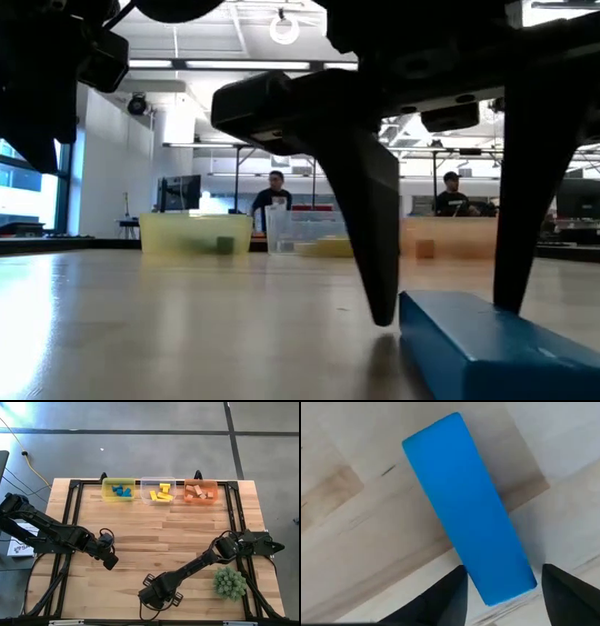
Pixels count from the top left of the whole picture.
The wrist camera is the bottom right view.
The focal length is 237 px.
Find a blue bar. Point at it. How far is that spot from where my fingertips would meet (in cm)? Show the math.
Where the fingertips would meet: pixel (508, 573), depth ~ 10.9 cm
Blue bar: pixel (465, 504), depth ~ 8.7 cm
Ahead = object depth - fingertip depth = 8.7 - 10.9 = -2.2 cm
Right of the fingertips ~ -1.8 cm
Down from the fingertips ~ -2.9 cm
Total distance = sqrt(ahead**2 + right**2 + down**2) = sqrt((-2.2)**2 + (-1.8)**2 + (-2.9)**2) = 4.1 cm
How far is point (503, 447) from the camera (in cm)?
9.7
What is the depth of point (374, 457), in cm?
9.8
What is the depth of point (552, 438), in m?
0.096
